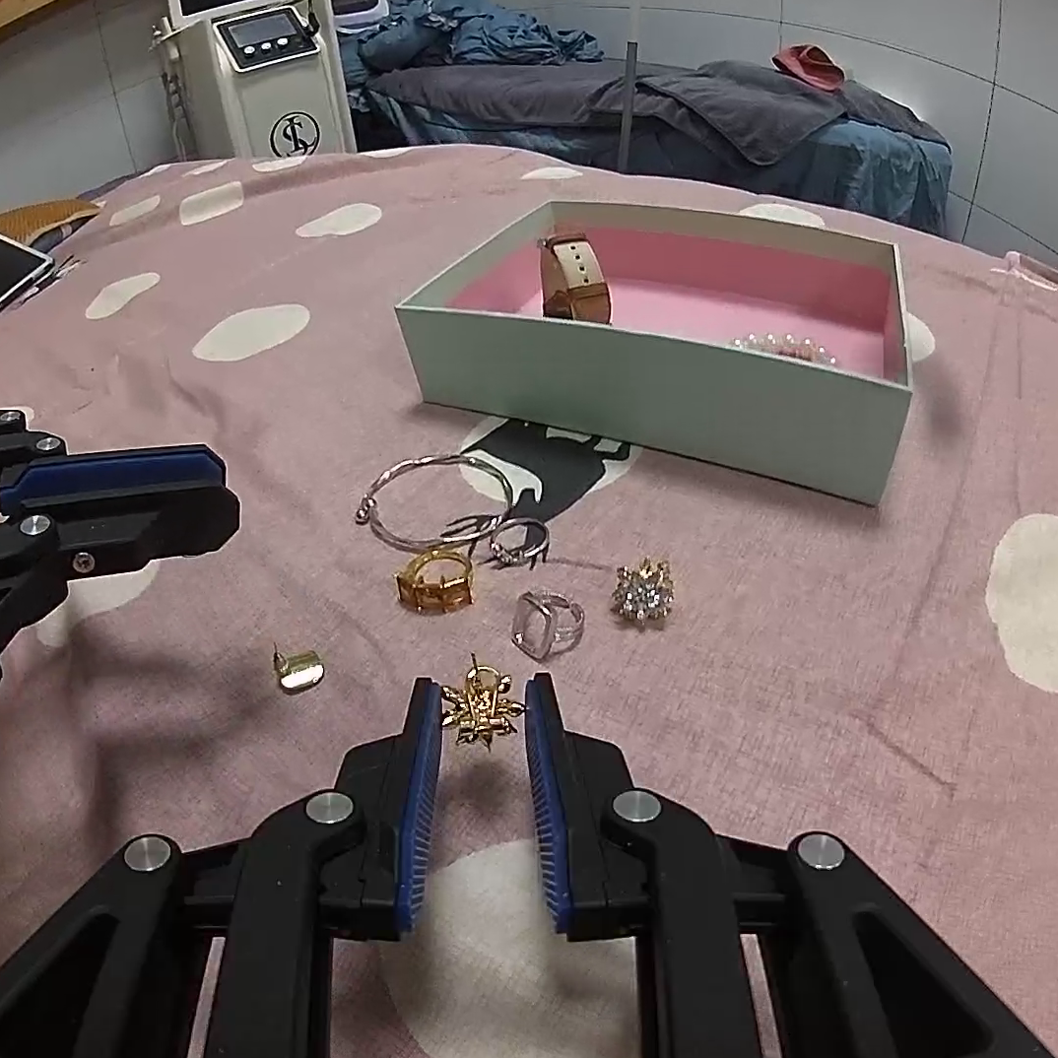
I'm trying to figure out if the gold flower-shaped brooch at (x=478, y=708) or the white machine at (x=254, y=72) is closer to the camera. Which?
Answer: The gold flower-shaped brooch is the nearer one.
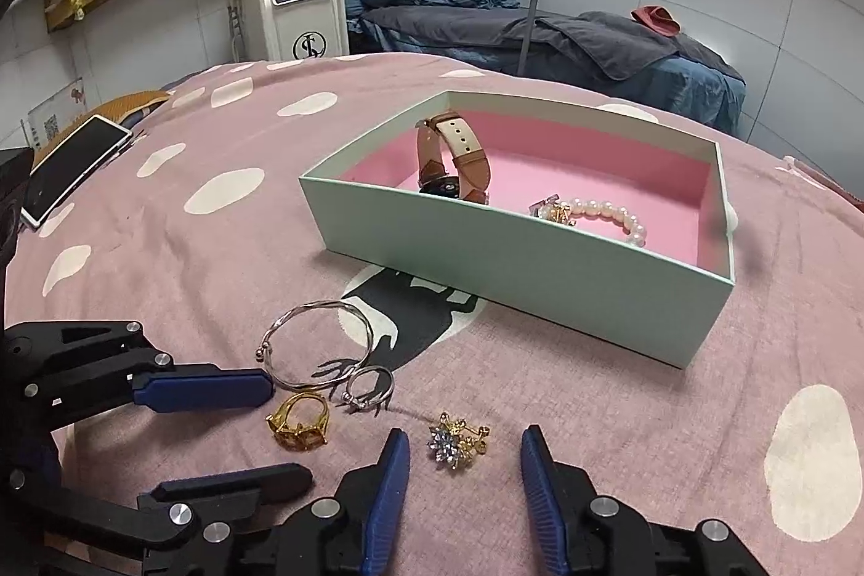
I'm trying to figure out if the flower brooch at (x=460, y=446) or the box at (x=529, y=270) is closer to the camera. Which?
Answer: The flower brooch is the nearer one.
